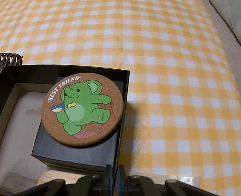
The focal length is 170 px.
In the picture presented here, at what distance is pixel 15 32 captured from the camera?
1.157 ft

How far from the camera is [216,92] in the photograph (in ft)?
0.92

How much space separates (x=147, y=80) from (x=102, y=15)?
0.21 metres

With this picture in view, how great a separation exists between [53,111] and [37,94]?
0.353ft

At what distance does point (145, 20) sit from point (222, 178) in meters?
0.36

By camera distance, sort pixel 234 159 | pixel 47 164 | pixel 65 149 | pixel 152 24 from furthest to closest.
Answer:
pixel 152 24
pixel 234 159
pixel 47 164
pixel 65 149

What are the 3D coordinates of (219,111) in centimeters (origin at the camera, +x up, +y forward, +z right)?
(-1.7, 26.2, 17.8)

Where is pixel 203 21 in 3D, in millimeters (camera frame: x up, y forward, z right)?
(222, 396, 229)

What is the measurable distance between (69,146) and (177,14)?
0.41 meters

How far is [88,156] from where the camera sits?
0.17 m

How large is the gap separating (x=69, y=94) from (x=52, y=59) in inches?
6.00

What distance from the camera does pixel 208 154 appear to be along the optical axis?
0.22 metres

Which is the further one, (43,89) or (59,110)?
(43,89)

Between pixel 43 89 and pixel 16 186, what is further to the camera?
pixel 43 89

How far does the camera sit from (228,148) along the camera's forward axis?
22.8 centimetres

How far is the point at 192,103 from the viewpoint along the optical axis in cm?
26.6

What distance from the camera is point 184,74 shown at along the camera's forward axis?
11.66 inches

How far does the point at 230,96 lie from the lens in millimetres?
280

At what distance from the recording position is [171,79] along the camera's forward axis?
289 millimetres

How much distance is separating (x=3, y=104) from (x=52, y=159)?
5.63 inches

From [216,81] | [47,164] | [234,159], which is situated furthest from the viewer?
[216,81]

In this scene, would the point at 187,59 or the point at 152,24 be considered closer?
the point at 187,59

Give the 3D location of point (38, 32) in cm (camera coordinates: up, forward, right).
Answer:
(16.7, 35.1, -19.4)
